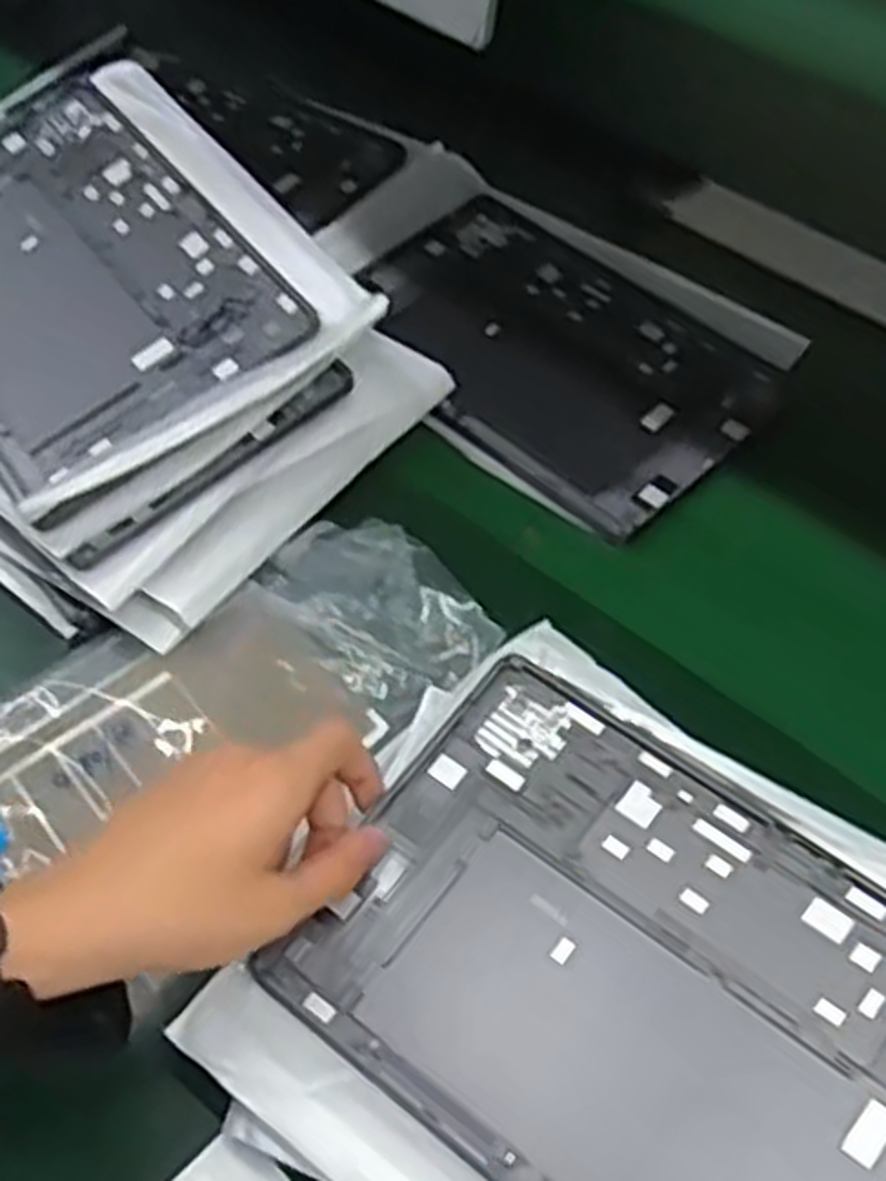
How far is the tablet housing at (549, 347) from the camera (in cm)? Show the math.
Edge pixels: (375, 262), (714, 469)
Real size ≈ 23.3 cm
Apparent size = √((714 − 375)² + (469 − 262)²) = 397 px
Focal length ≈ 1170 px
Depth = focal length × real size ÷ apparent size = 1170 × 23.3 ÷ 397 = 68.7 cm
